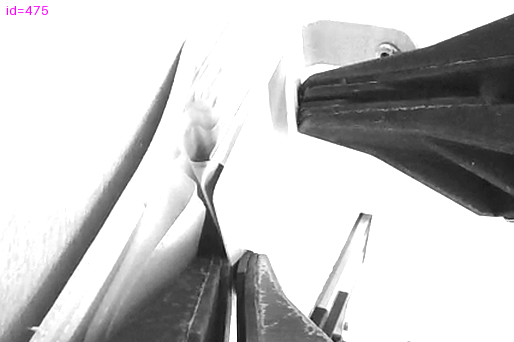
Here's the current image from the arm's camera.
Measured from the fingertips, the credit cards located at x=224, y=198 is 2.3 centimeters away.
